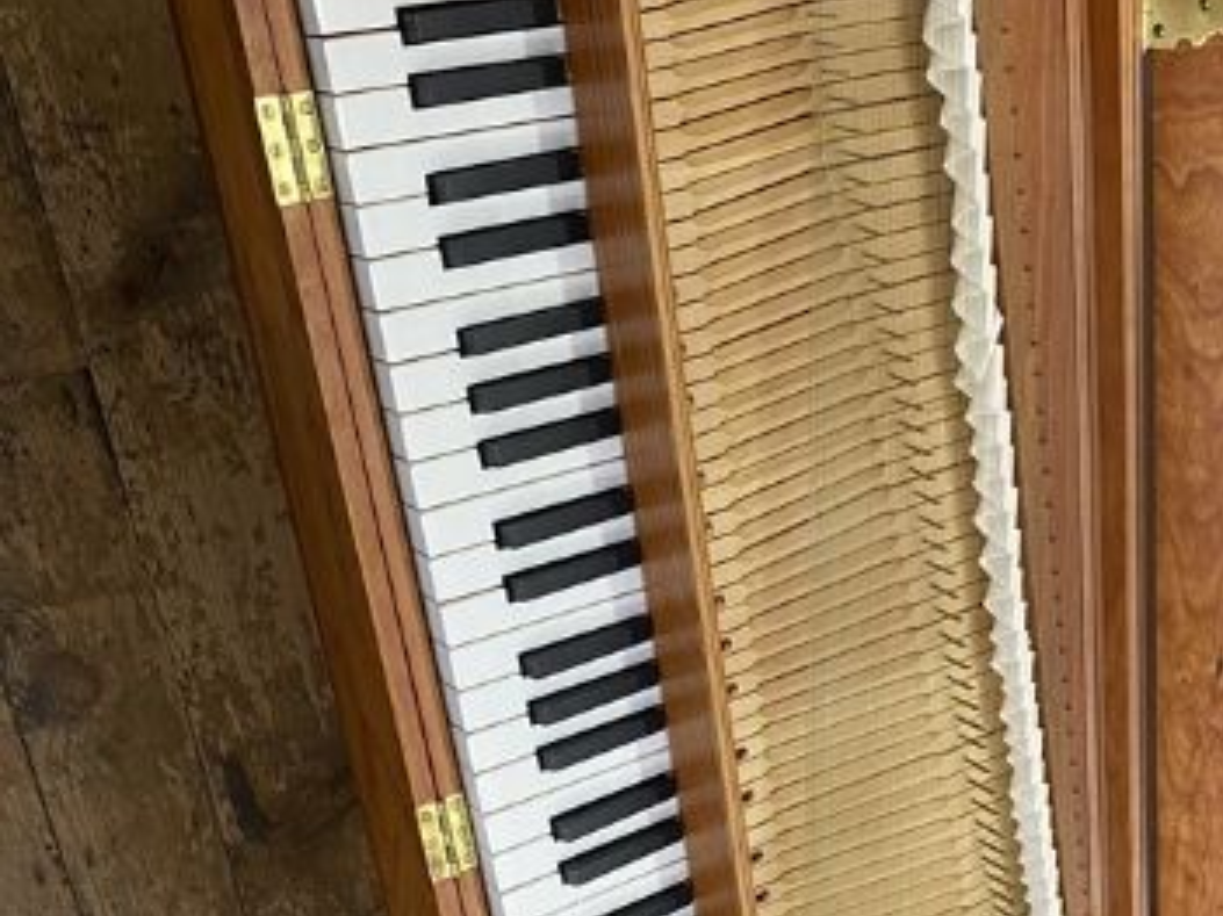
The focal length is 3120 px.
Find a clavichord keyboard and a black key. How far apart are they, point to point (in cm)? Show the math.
Clavichord keyboard: pixel (541, 625), depth ≈ 152.4 cm
Black key: pixel (475, 19), depth ≈ 142.4 cm
Offset across the image ≈ 27.1 cm
Depth offset = 152.4 - 142.4 = 10.0 cm
Distance = √(offset across the image² + depth offset²) = √(27.1² + 10.0²) = 28.9 cm
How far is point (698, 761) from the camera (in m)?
1.574
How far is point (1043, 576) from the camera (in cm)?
174.8
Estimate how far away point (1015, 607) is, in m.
1.739
